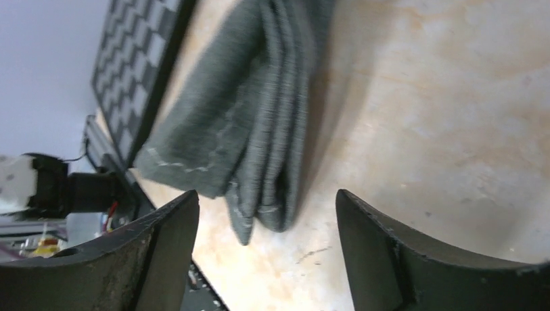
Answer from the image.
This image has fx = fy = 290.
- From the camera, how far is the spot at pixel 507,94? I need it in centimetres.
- 12.8 centimetres.
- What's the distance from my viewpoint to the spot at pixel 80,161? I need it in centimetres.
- 67.9 centimetres.
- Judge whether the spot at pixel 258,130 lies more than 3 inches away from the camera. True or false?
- True.
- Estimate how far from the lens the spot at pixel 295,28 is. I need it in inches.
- 6.7 inches.
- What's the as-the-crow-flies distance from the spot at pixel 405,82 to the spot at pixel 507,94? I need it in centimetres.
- 4.7 centimetres.
